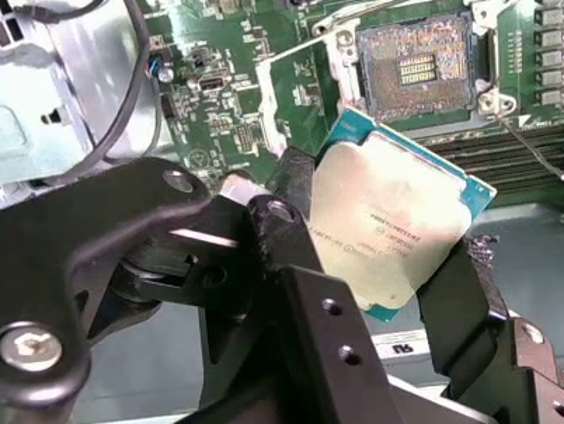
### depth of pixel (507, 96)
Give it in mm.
296 mm

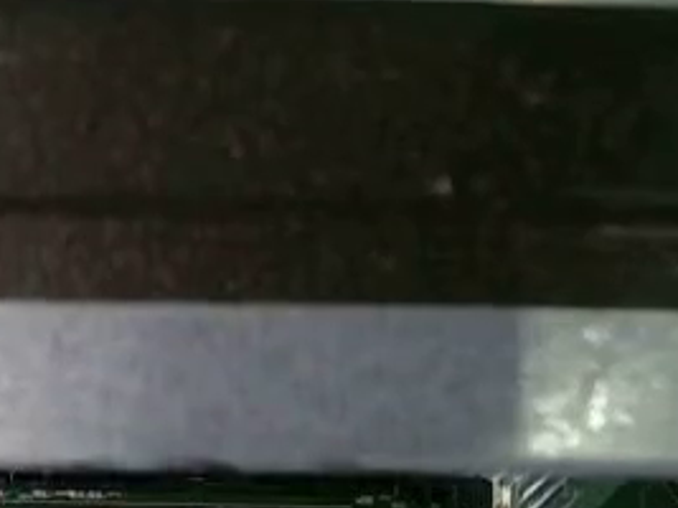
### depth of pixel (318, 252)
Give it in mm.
40 mm

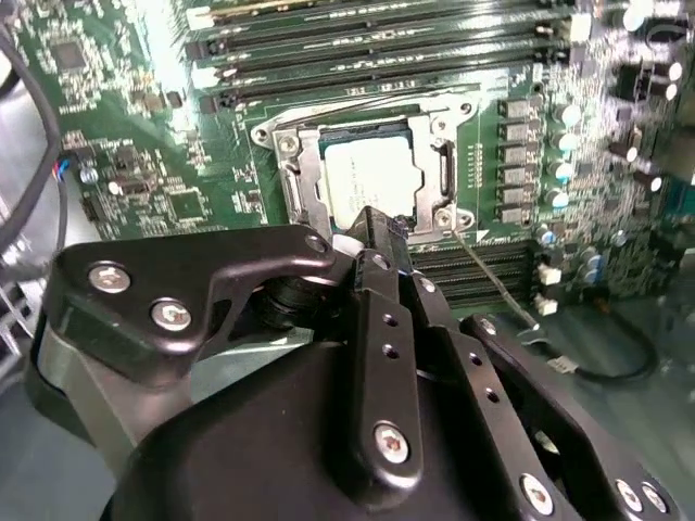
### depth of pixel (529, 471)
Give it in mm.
70 mm

